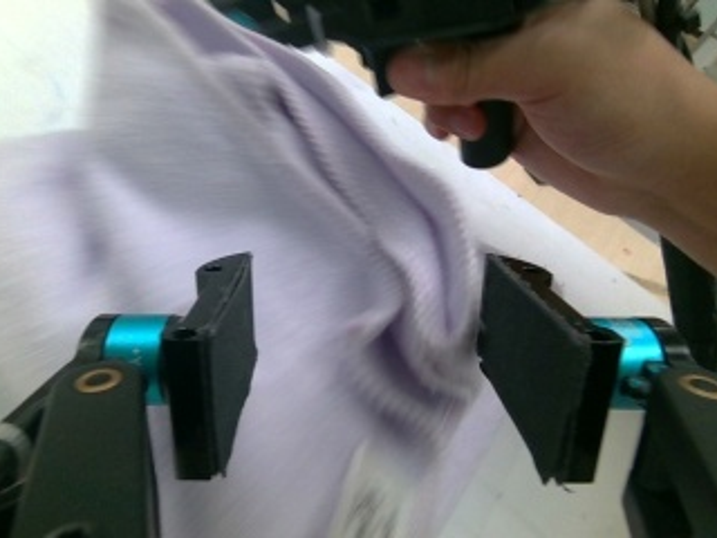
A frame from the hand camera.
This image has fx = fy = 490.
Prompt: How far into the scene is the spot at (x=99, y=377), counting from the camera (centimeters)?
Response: about 6.5 cm

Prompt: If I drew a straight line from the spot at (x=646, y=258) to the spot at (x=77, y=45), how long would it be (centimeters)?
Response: about 40.1 cm

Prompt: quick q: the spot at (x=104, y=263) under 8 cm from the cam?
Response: nope

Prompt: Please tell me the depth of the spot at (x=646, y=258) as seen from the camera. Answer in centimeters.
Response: about 36.8 cm

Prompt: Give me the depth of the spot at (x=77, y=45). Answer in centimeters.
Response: about 26.4 cm

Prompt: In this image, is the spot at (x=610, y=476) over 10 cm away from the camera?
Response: yep

